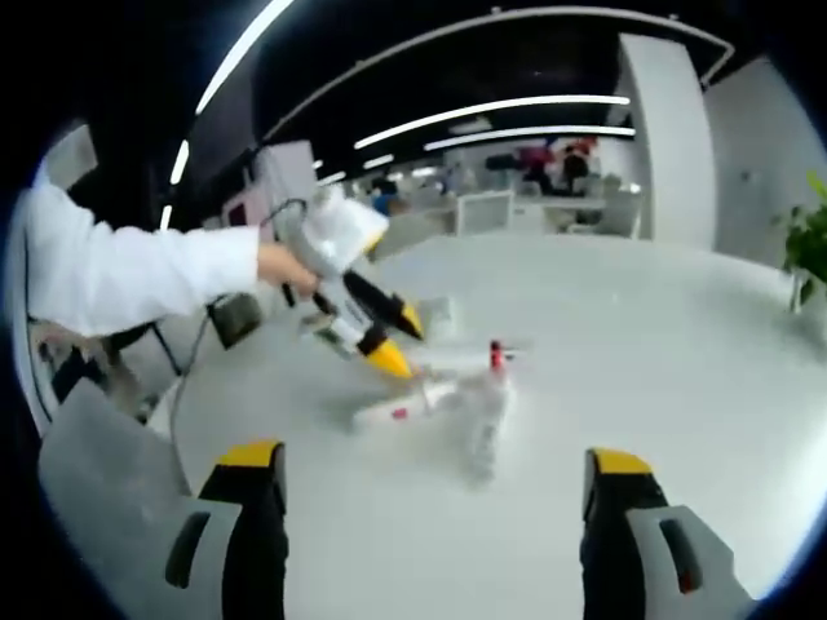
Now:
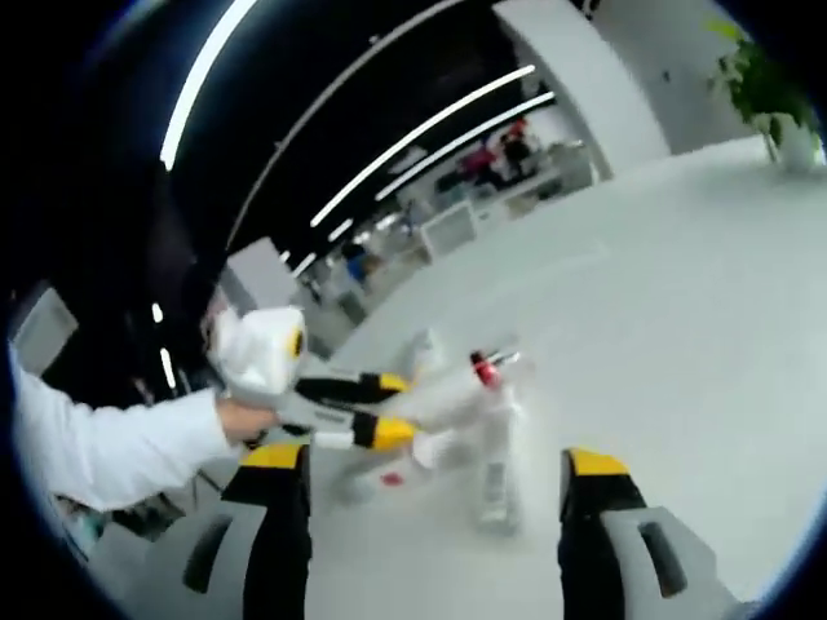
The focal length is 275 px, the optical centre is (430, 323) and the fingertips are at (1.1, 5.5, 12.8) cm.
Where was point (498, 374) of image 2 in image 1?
[504, 364]
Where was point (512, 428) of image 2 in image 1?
[506, 404]
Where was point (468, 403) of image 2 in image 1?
[475, 375]
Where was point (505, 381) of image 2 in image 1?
[506, 371]
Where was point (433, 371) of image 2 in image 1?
[450, 340]
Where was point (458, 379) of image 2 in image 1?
[473, 355]
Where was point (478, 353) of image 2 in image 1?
[497, 342]
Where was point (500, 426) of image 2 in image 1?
[498, 401]
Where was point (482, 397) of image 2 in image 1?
[488, 375]
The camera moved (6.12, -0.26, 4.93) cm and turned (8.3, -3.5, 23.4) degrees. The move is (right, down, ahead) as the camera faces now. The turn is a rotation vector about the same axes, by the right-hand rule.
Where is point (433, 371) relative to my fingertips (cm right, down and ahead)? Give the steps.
Same point in image 1: (450, 340)
Lens distortion: small
Without the rotation = (450, 340) rotated by (-8.3, 3.5, -23.4) degrees = (480, 367)
Shift in x = 480 - 433 = 47 px
Pixels from centre = 480 - 430 = 50 px
Depth = (focal length * move right - pixels from centre * move ahead) / shift = (275 * 6.12 - 50 * 4.93) / 47 = (1683 - 246.5) / 47 = 1436.5 / 47 = 30.6 cm
Right of the camera = (x - centre x) * depth / focal length = (433 - 430) * 30.6 / 275 = 0.3 cm
Down from the camera = (y - centre y) * depth / focal length = (371 - 323) * 30.6 / 275 = 5.3 cm
Offset = (right, down, depth) - fingertips = (0.3, 5.3, 30.6) - (1.1, 5.5, 12.8) = (-0.8, -0.2, 17.8) cm
Between the fingers? no
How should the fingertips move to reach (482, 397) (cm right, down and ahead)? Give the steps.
Same point in image 1: (488, 375)
Lens distortion: small
Without the rotation = (488, 375) rotated by (-8.3, 3.5, -23.4) degrees = (533, 385)
Shift in x = 533 - 482 = 51 px
Pixels from centre = 533 - 430 = 103 px
Depth = (focal length * move right - pixels from centre * move ahead) / shift = (275 * 6.12 - 103 * 4.93) / 51 = (1683 - 507.79) / 51 = 1175.21 / 51 = 23.0 cm
Right of the camera ≈ 4.5 cm
Down from the camera ≈ 6.4 cm
Offset = (right, down, depth) - fingertips = (4.5, 6.4, 23.0) - (1.1, 5.5, 12.8) = (3.4, 0.9, 10.2) cm
Between the fingers? no
